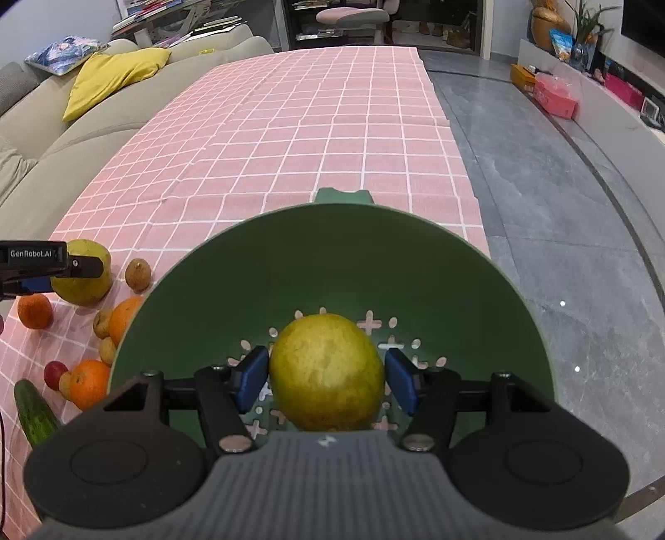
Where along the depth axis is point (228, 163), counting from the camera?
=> 35.0 centimeters
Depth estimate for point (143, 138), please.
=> 47.3 centimeters
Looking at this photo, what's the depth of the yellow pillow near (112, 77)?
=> 79.1 centimeters
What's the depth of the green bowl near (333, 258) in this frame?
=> 18.1 centimeters
